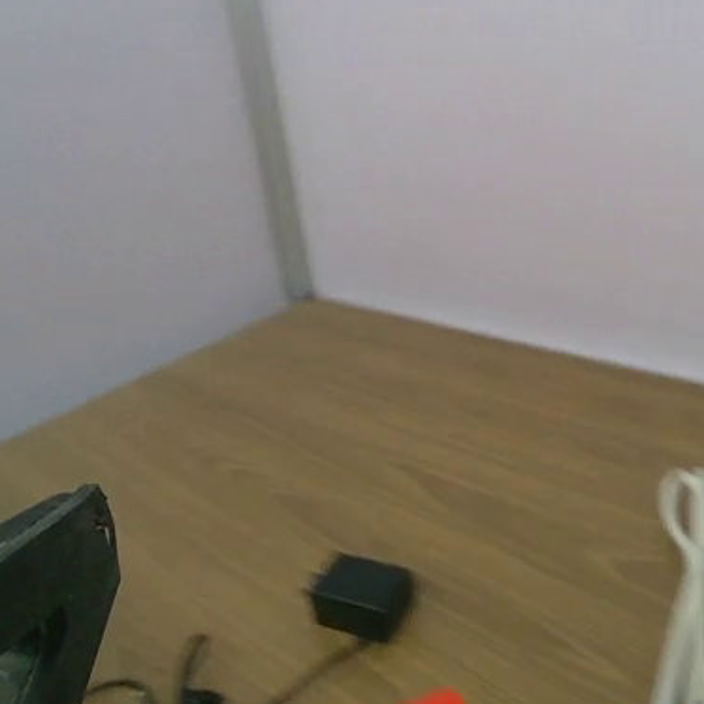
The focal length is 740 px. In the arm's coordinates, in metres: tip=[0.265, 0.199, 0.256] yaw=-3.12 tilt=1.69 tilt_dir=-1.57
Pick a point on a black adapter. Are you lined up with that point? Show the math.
Black adapter: at (362, 597)
Spot straight below the gripper: below the picture
Offset right in the picture ≈ -0.074 m
Offset up in the picture ≈ 0.238 m
Picture right, in the arm's axes = (cos(yaw), sin(yaw)) = (cos(-3.12), sin(-3.12)) = (-1.000, -0.022)
Picture up, in the arm's axes = (-sin(yaw), cos(yaw)) = (0.022, -1.000)
Move = offset right · picture right + offset up · picture up = -0.074 · (-1.000, -0.022) + 0.238 · (0.022, -1.000) = (0.079, -0.236) m
Target = tip + move = (0.265, 0.199) + (0.079, -0.236) = (0.344, -0.037) m
Length of the move = √(0.079² + (-0.236)²) = 0.249 m
Lined up (within 0.02 m)? 0.249 ≥ 0.02, so no
